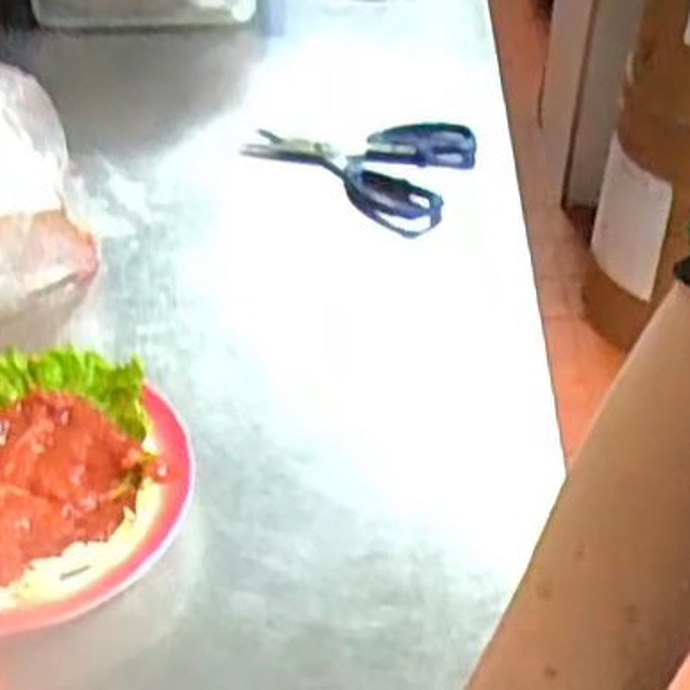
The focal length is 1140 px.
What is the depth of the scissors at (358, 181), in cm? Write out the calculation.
Edge pixels: (240, 153), (476, 143)
True size across the line of sight ≈ 16.9 cm
Size in pixels = sqrt((476 - 240)^2 + (153 - 143)^2) = 236 px
Distance = focal length * true size / size in pixels = 1140 * 16.9 / 236 = 81.6 cm
